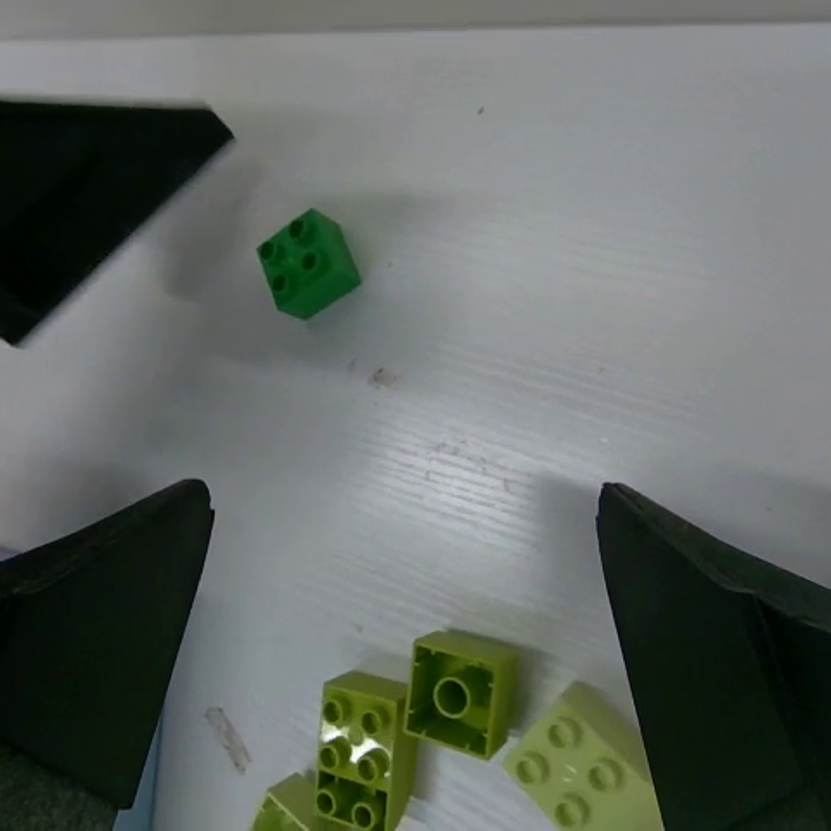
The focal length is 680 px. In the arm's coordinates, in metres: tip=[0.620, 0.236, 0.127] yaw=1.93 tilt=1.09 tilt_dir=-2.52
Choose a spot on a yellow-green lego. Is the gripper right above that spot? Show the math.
Yellow-green lego: pixel (367, 757)
Going straight down, the gripper lands at: (542, 507)
Error right in the picture ≈ -0.059 m
Error up in the picture ≈ -0.086 m
Picture right, in the arm's axes = (cos(yaw), sin(yaw)) = (cos(1.93), sin(1.93)) = (-0.352, 0.936)
Picture up, in the arm's axes = (-sin(yaw), cos(yaw)) = (-0.936, -0.352)
Move = error right · picture right + error up · picture up = -0.059 · (-0.352, 0.936) + (-0.086) · (-0.936, -0.352) = (0.101, -0.025) m
New position = tip + move = (0.620, 0.236) + (0.101, -0.025) = (0.721, 0.211) m
Distance to move = √(0.101² + (-0.025)²) = 0.104 m
Lined up (within 0.02 m)? 0.104 ≥ 0.02, so no
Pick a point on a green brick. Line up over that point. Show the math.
Green brick: pixel (464, 674)
Going straight down, the gripper lands at: (542, 507)
Error right in the picture ≈ -0.023 m
Error up in the picture ≈ -0.055 m
Picture right, in the arm's axes = (cos(yaw), sin(yaw)) = (cos(1.93), sin(1.93)) = (-0.352, 0.936)
Picture up, in the arm's axes = (-sin(yaw), cos(yaw)) = (-0.936, -0.352)
Move = error right · picture right + error up · picture up = -0.023 · (-0.352, 0.936) + (-0.055) · (-0.936, -0.352) = (0.060, -0.002) m
New position = tip + move = (0.620, 0.236) + (0.060, -0.002) = (0.680, 0.234) m
Distance to move = √(0.060² + (-0.002)²) = 0.060 m
Lined up before moving (within 0.02 m)? 0.060 ≥ 0.02, so no
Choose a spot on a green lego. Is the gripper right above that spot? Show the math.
Green lego: pixel (305, 260)
Going straight down, the gripper lands at: (542, 507)
Error right in the picture ≈ -0.088 m
Error up in the picture ≈ 0.098 m
Picture right, in the arm's axes = (cos(yaw), sin(yaw)) = (cos(1.93), sin(1.93)) = (-0.352, 0.936)
Picture up, in the arm's axes = (-sin(yaw), cos(yaw)) = (-0.936, -0.352)
Move = error right · picture right + error up · picture up = -0.088 · (-0.352, 0.936) + 0.098 · (-0.936, -0.352) = (-0.061, -0.117) m
New position = tip + move = (0.620, 0.236) + (-0.061, -0.117) = (0.559, 0.119) m
Distance to move = √((-0.061)² + (-0.117)²) = 0.132 m
Lined up (within 0.02 m)? 0.132 ≥ 0.02, so no
